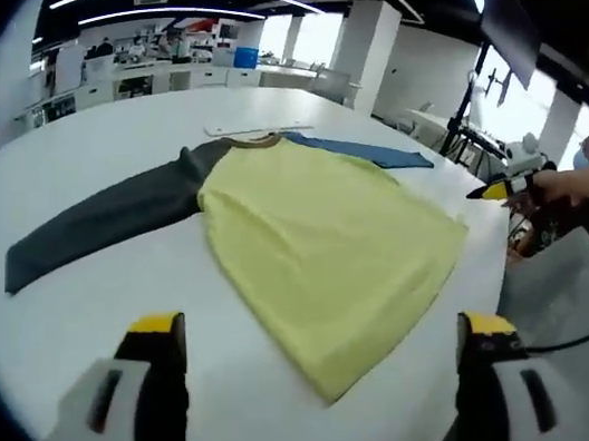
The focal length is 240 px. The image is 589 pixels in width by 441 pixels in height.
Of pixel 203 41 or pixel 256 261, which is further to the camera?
pixel 203 41

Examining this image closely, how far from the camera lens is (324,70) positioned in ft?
8.653

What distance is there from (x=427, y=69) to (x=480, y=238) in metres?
5.187

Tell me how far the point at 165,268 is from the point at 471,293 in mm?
358

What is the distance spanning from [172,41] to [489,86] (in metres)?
6.040

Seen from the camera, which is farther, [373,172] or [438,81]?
[438,81]

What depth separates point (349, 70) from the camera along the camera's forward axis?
3845 mm

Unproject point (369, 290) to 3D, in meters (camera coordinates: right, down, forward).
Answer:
(0.074, 0.070, 0.219)

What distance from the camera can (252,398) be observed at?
0.129 metres

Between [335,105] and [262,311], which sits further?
[335,105]

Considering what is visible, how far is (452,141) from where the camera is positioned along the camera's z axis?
2.821 ft

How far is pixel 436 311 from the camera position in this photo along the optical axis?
0.209 m

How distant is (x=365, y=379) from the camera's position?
149 mm

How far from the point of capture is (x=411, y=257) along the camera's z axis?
26.6 cm

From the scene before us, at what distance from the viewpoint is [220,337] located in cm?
16.1

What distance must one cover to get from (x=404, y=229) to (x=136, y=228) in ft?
1.147

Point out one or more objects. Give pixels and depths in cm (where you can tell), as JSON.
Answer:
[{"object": "white table", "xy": [87, 324]}, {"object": "thin pale strip", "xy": [254, 128], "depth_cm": 52.4}, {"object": "garment", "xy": [321, 252], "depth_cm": 24.8}, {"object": "blue sleeve", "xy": [360, 152]}, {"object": "grey sleeve", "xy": [109, 218]}]

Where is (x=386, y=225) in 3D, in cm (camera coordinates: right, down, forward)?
(12.8, 0.7, 31.0)
